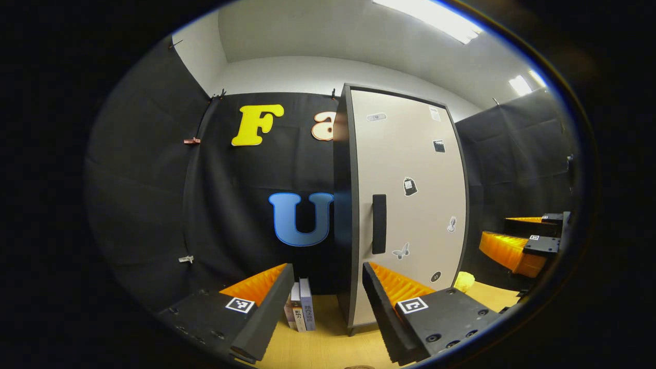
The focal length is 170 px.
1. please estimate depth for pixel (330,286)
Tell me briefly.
I'd say 75 centimetres.
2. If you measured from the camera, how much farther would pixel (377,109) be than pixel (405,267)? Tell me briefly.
7 centimetres more distance.
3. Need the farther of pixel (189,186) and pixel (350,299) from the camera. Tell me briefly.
Pixel (189,186).
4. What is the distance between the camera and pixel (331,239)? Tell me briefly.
Depth: 79 centimetres.
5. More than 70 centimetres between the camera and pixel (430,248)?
No
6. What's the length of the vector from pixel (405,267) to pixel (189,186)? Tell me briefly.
101 centimetres
